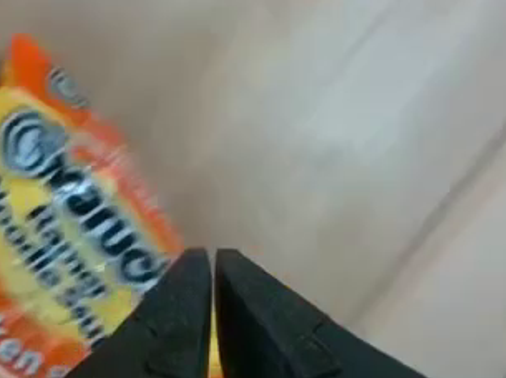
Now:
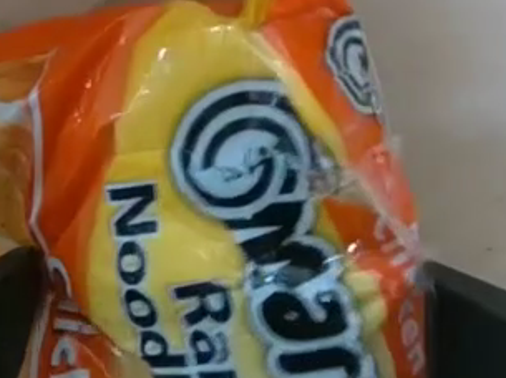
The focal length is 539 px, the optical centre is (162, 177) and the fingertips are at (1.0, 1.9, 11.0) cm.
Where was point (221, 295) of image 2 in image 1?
[47, 209]
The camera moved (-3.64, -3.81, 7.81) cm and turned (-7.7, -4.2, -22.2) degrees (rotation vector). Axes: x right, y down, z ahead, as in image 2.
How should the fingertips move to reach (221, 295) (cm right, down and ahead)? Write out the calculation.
In image 1: (47, 209)
Lens distortion: small
With the camera's turn undone = (47, 209) rotated by (7.7, 4.2, 22.2) degrees = (97, 100)
Parallax in y = 100 - 295 = -195 px
Pixels from centre = 100 - 177 = -77 px
Depth = (focal length * move down - pixels from centre * move ahead) / parallax = (539 * (-3.81) - (-77) * 7.81) / (-195) = (-2053.59 - (-601.37)) / (-195) = -1452.22 / (-195) = 7.4 cm
Right of the camera = (x - centre x) * depth / focal length = (221 - 162) * 7.4 / 539 = 0.8 cm
Down from the camera = (y - centre y) * depth / focal length = (295 - 177) * 7.4 / 539 = 1.6 cm
From the fingertips = (right, down, depth) - fingertips = (0.8, 1.6, 7.4) - (1.0, 1.9, 11.0) = (-0.2, -0.3, -3.6) cm
Between the fingers? maybe
